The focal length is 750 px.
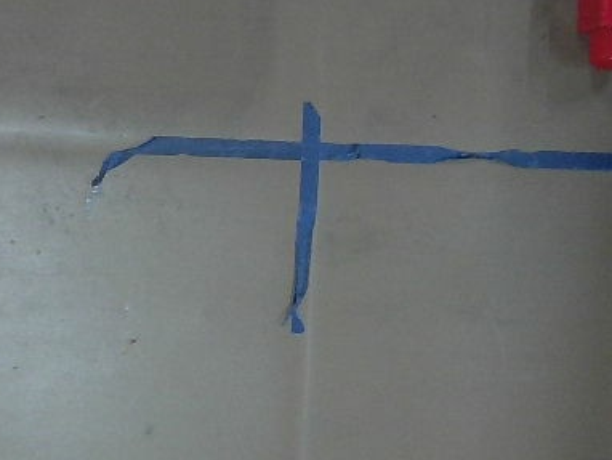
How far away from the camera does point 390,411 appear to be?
1.401ft

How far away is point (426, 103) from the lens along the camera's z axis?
0.408 m

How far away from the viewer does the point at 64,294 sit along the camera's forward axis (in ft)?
1.347

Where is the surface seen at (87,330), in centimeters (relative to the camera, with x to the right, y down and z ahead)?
(-12.2, 5.6, 41.3)

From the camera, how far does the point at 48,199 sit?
1.325 ft

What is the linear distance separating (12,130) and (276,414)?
0.703ft

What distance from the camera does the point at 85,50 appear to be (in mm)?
396

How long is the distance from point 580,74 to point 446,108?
0.076 metres

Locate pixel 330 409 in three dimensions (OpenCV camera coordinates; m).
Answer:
(0.014, 0.102, 0.425)

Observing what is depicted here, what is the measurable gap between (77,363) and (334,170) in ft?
0.587

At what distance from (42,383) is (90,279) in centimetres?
6.6

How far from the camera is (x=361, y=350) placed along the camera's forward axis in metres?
0.422

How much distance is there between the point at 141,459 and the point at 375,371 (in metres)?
0.142

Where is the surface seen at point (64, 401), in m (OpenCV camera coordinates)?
(-0.136, 0.096, 0.418)

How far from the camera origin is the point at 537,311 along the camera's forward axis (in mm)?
424

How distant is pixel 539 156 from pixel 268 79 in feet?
0.508

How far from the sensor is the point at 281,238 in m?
0.412

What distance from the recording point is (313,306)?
41.8cm
